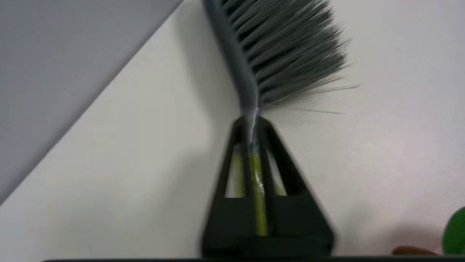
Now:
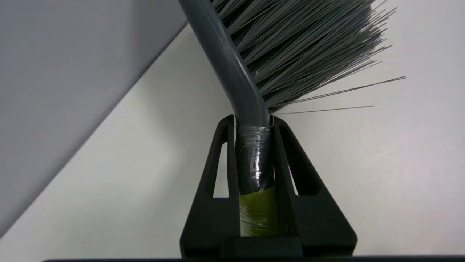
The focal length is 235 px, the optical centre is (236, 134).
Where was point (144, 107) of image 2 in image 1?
[142, 76]
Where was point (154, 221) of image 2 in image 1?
[152, 183]
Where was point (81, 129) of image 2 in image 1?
[80, 95]
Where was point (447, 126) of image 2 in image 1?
[428, 96]
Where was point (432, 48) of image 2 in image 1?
[419, 23]
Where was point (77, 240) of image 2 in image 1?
[77, 201]
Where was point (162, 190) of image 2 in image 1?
[159, 154]
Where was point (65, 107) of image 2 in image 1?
[65, 70]
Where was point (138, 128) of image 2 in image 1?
[136, 96]
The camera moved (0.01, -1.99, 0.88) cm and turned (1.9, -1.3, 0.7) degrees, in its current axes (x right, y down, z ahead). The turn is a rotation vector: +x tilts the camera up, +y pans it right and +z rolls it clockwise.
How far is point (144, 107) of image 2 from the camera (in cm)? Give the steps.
Match in image 1: (142, 76)
Lens distortion: small
Corrected for the turn = (142, 76) rotated by (-1.9, 1.3, -0.7) degrees = (148, 86)
Disparity in y = 86 - 107 = -21 px
Pixels from centre = 86 - 134 = -48 px
Depth = (focal length · move down - pixels from centre · move ahead) / disparity = (235 · (-1.99) - (-48) · 0.88) / (-21) = (-467.65 - (-42.24)) / (-21) = -425.41 / (-21) = 20.3 cm
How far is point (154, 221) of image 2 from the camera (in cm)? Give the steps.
Match in image 1: (152, 183)
Lens distortion: small
Corrected for the turn = (152, 183) rotated by (-1.9, 1.3, -0.7) degrees = (158, 192)
Disparity in y = 192 - 221 = -29 px
Pixels from centre = 192 - 134 = 58 px
Depth = (focal length · move down - pixels from centre · move ahead) / disparity = (235 · (-1.99) - 58 · 0.88) / (-29) = (-467.65 - 51.04) / (-29) = -518.69 / (-29) = 17.9 cm
